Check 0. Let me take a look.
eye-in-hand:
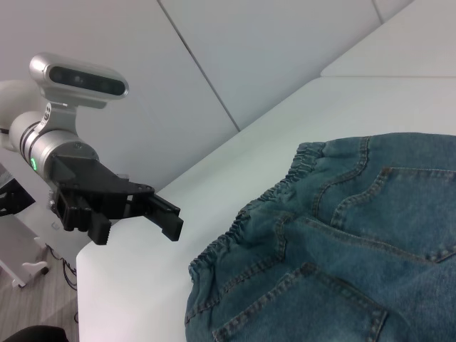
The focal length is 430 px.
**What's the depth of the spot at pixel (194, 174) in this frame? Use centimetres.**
Approximately 83.8 centimeters

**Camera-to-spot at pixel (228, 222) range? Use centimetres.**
Approximately 59.4 centimeters

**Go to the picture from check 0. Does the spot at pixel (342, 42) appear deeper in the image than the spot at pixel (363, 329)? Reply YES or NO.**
YES

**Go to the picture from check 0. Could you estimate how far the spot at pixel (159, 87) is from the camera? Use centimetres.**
Approximately 83.2 centimeters

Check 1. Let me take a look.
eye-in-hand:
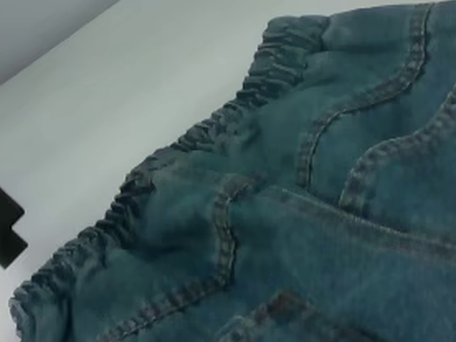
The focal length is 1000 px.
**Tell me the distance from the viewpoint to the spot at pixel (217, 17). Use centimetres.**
Approximately 73.7 centimeters

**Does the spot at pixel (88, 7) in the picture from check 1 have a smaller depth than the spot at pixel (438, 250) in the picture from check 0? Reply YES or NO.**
NO

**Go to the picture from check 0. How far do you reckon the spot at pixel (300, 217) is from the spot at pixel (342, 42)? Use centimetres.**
Approximately 57.1 centimeters

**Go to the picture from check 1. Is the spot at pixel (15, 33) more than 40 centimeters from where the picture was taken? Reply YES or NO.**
YES

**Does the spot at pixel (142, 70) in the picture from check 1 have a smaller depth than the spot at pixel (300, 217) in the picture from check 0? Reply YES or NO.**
NO

